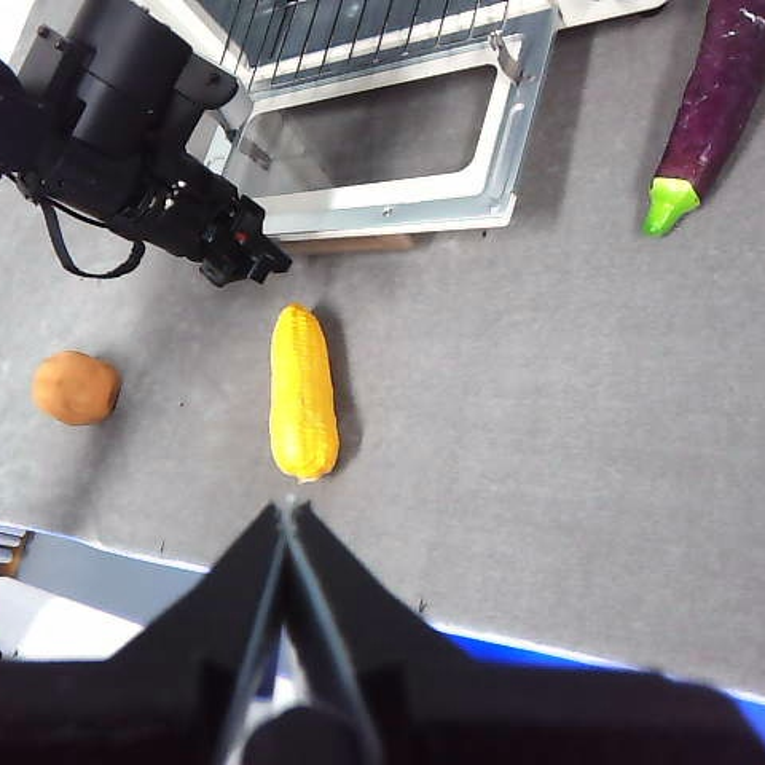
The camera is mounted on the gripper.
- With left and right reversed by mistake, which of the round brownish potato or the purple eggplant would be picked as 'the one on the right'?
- The round brownish potato
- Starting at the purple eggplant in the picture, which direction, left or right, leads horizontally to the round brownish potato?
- Left
